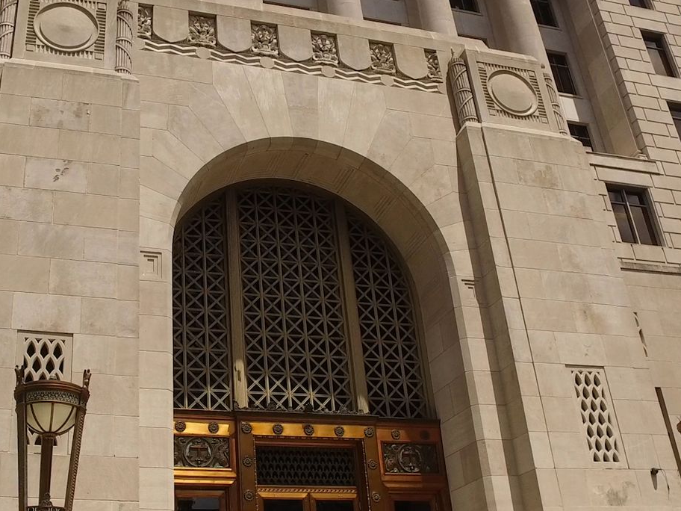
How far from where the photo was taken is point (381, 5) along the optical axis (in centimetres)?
3194

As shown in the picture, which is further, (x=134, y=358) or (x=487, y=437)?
(x=487, y=437)

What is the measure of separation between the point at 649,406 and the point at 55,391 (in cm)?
1106

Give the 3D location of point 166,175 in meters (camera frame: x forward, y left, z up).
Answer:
(14.52, 3.19, 1.47)

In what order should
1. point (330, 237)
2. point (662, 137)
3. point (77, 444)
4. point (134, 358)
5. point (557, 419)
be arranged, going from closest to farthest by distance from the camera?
point (77, 444) → point (134, 358) → point (557, 419) → point (330, 237) → point (662, 137)

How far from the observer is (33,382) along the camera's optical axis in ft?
31.4

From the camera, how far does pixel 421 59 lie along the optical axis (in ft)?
59.9

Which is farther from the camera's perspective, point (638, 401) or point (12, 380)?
point (638, 401)

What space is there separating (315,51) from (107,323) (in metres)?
8.08

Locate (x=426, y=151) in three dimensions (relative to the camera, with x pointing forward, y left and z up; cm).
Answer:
(1715, -171, 215)

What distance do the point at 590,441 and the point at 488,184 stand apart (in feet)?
17.0

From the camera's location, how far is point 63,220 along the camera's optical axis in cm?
1264

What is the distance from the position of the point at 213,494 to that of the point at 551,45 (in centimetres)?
2499

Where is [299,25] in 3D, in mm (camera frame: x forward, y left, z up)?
(17349, 921, 4913)

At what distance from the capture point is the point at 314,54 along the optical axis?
17217 millimetres

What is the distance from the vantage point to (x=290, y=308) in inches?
640

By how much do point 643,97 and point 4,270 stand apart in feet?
83.0

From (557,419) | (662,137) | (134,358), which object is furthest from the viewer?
(662,137)

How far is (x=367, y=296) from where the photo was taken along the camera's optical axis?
17.2m

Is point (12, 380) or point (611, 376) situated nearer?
point (12, 380)

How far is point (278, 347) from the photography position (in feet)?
52.2

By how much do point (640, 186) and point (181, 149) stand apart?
730 inches

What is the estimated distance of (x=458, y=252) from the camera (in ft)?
53.8
